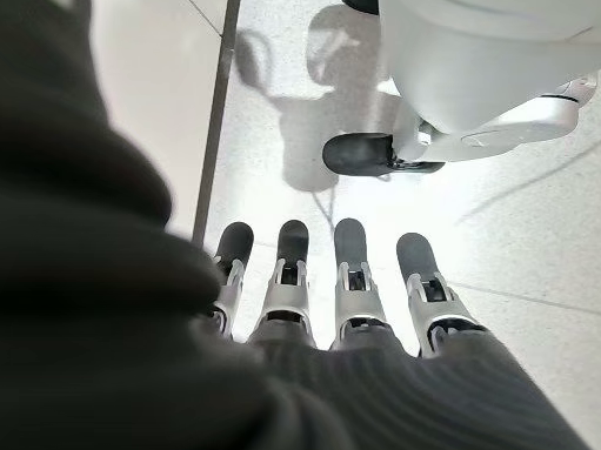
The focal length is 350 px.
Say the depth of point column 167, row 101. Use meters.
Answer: 0.395
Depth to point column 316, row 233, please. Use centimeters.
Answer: 55.4
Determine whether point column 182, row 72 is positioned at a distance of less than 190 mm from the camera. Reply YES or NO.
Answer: NO
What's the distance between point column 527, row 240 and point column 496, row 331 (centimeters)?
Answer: 14.2
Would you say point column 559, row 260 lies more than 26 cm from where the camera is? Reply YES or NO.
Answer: YES
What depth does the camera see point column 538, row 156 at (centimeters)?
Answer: 50.3
